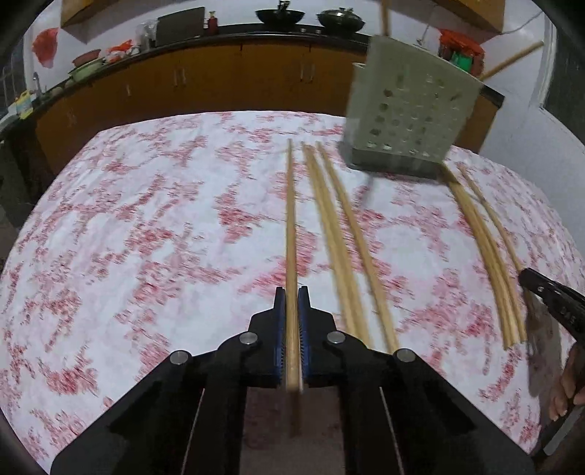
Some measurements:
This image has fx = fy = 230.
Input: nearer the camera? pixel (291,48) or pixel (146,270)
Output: pixel (146,270)
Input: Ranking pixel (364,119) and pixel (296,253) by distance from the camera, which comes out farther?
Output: pixel (364,119)
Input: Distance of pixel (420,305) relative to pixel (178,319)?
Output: about 15.7 cm
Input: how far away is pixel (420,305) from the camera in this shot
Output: about 13.3 cm
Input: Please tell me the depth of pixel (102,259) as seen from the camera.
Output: about 13.1 cm
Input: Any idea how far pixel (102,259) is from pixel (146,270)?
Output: about 4.8 cm
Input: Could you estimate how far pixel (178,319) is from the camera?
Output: about 11.6 cm
